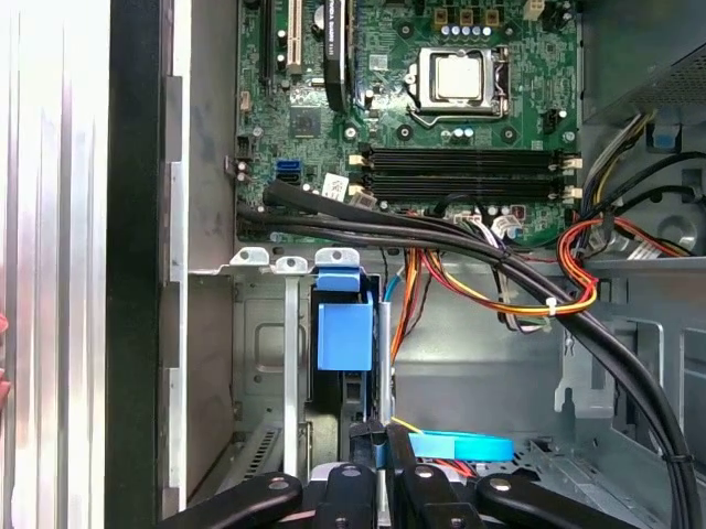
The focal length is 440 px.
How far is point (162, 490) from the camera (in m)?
0.157
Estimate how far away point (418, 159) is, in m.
0.305
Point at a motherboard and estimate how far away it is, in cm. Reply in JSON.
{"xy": [386, 105], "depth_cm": 31.2}
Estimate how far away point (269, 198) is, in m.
0.260
